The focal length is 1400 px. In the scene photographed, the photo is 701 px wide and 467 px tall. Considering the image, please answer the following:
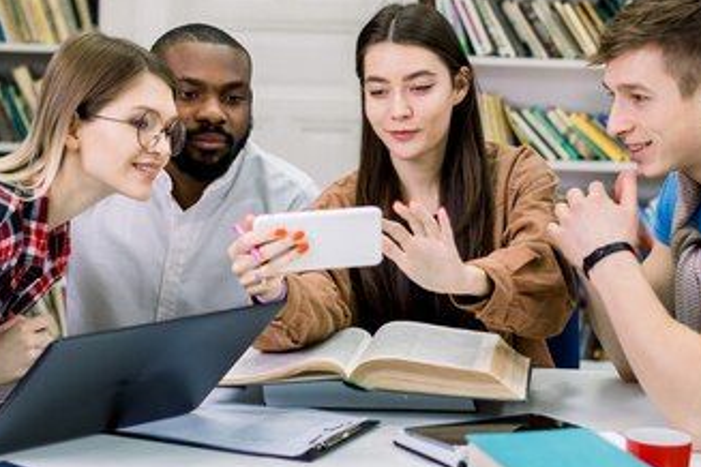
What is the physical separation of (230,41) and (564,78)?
245 cm

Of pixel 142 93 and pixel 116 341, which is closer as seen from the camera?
pixel 116 341

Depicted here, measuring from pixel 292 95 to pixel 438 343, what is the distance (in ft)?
10.7

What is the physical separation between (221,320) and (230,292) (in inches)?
36.7

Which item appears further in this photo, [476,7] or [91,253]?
[476,7]

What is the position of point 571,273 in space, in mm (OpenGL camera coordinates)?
(355, -64, -2263)

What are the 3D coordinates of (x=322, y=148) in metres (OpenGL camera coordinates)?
(-0.10, 0.31, -5.11)

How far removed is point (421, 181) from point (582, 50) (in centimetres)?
250

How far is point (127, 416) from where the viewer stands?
1.72 meters

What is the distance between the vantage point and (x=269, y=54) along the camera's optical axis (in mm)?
5132

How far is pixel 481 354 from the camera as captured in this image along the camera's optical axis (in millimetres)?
1892

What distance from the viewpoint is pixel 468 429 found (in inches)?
68.1

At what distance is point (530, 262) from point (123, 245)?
865mm

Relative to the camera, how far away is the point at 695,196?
6.67ft

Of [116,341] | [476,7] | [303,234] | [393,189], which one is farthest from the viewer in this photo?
[476,7]

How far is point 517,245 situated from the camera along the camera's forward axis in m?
2.18

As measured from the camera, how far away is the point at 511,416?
1813 millimetres

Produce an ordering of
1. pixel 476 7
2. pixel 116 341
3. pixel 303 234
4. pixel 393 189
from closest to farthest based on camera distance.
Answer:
1. pixel 116 341
2. pixel 303 234
3. pixel 393 189
4. pixel 476 7

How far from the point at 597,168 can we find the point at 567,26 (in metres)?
0.49

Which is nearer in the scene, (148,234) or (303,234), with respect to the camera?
(303,234)

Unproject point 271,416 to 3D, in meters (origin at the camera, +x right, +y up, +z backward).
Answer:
(-0.10, -0.24, -1.82)

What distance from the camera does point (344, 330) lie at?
2137 millimetres

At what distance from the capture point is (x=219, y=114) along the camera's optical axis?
267 centimetres
